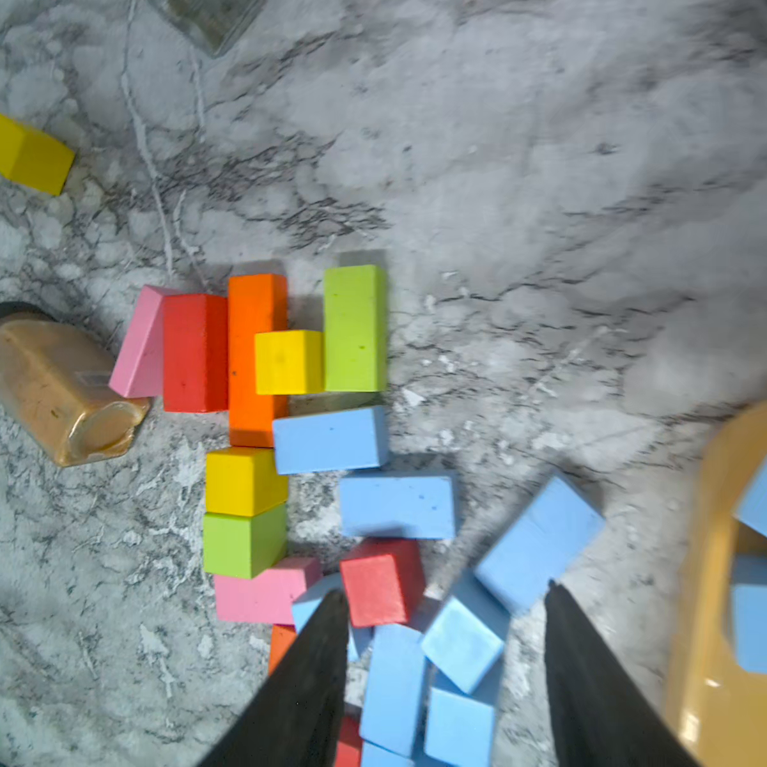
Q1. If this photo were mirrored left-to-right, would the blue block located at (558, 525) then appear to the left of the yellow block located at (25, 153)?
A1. Yes

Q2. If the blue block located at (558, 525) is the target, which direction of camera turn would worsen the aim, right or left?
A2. Left

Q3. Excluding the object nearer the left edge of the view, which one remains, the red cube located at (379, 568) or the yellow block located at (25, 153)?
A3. The red cube

